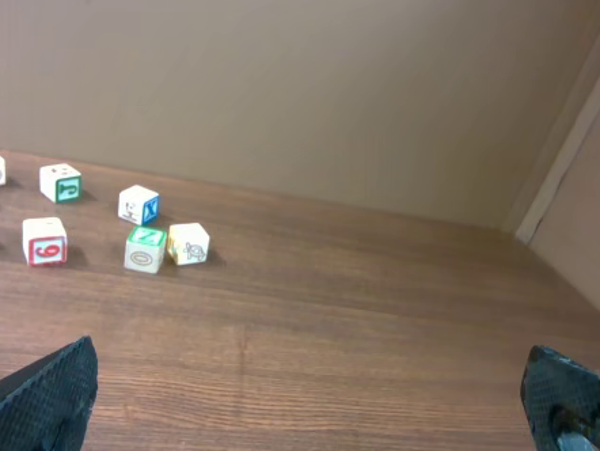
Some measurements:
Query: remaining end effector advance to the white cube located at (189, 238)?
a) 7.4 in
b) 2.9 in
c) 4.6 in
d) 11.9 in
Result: d)
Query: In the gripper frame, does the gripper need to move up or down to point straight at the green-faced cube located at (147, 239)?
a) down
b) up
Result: a)
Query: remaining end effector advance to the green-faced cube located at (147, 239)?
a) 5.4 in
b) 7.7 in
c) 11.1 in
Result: c)
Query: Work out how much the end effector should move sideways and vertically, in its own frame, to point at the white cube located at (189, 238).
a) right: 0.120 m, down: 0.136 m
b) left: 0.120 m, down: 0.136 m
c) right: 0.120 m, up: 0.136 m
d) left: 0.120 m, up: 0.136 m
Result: b)
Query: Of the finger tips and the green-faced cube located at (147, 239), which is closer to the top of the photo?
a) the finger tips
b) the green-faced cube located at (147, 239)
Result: b)
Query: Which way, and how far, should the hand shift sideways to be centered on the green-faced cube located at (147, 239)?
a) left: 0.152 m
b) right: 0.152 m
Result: a)
